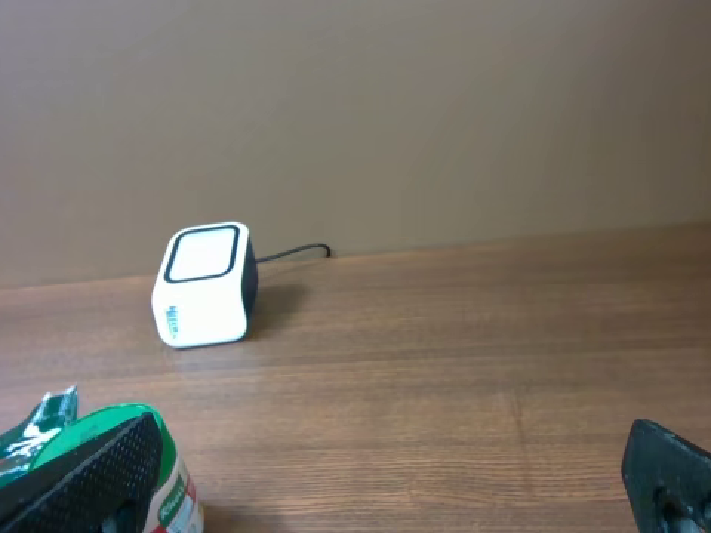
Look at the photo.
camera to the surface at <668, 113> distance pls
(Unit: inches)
~21.0 in

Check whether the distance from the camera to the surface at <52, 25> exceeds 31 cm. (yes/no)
Yes

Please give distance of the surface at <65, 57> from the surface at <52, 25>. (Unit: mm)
~32 mm

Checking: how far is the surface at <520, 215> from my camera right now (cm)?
~60.7 cm

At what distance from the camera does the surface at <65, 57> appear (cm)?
~57.3 cm

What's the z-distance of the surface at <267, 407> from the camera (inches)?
~15.7 in

